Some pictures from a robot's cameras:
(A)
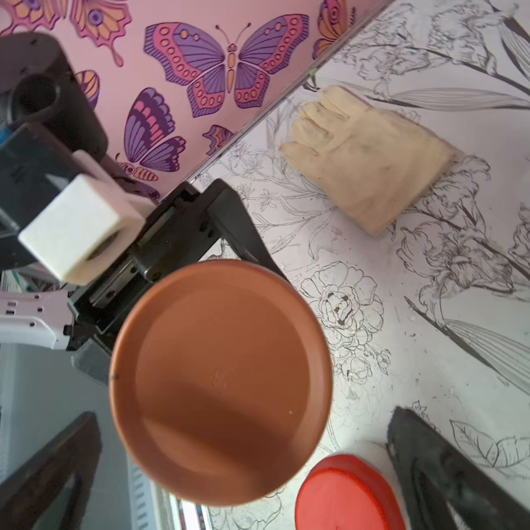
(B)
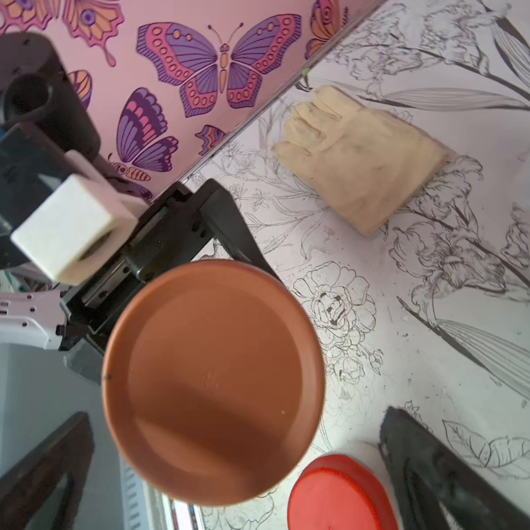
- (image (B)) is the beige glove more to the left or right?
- Right.
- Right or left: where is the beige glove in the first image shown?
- Right.
